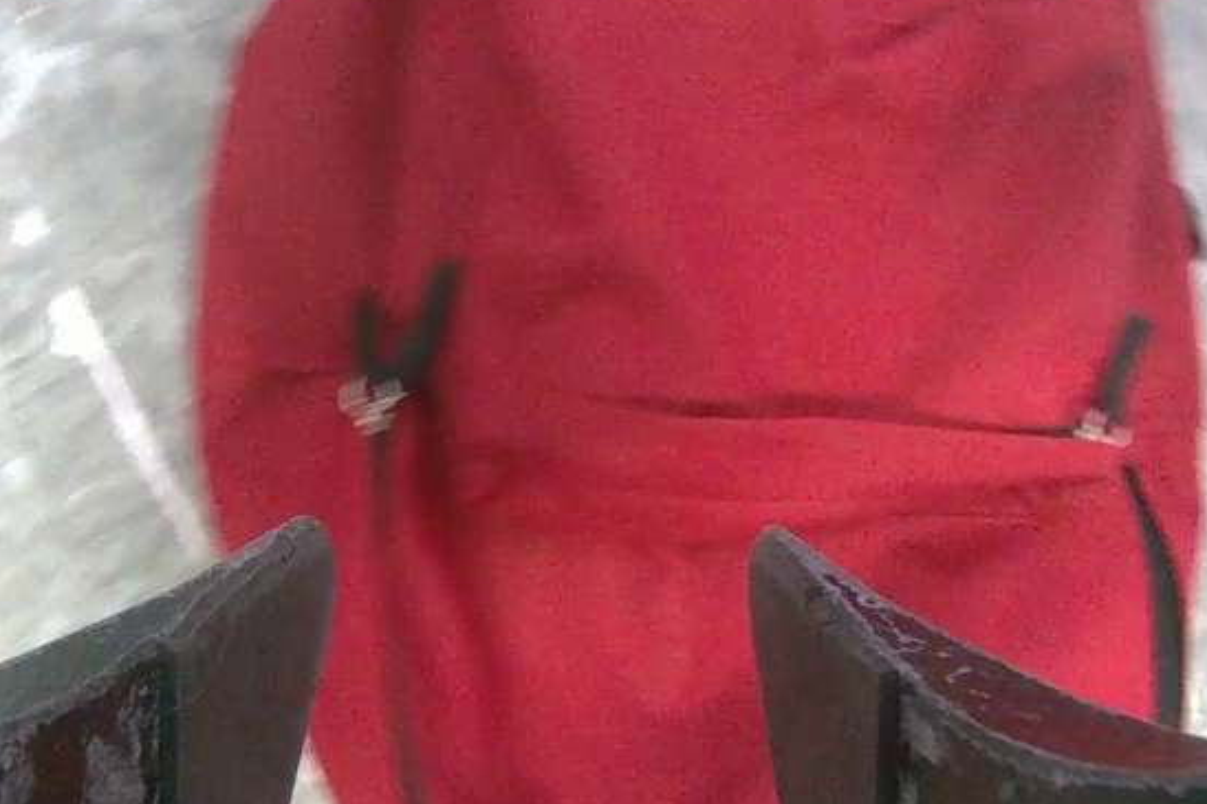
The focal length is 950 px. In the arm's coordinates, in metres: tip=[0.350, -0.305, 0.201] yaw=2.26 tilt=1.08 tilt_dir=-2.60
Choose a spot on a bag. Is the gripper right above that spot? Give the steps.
Bag: at (703, 316)
Where the gripper would land: (431, 570)
Error right in the picture ~ 0.076 m
Error up in the picture ~ 0.077 m
Picture right, in the arm's axes = (cos(yaw), sin(yaw)) = (cos(2.26), sin(2.26)) = (-0.636, 0.772)
Picture up, in the arm's axes = (-sin(yaw), cos(yaw)) = (-0.772, -0.636)
Move = error right * picture right + error up * picture up = 0.076 * (-0.636, 0.772) + 0.077 * (-0.772, -0.636) = (-0.108, 0.010) m
New position = tip + move = (0.350, -0.305) + (-0.108, 0.010) = (0.242, -0.295) m
Distance to move = sqrt((-0.108)**2 + 0.010**2) = 0.108 m
Lined up (within 0.02 m)? 0.108 >= 0.02, so no
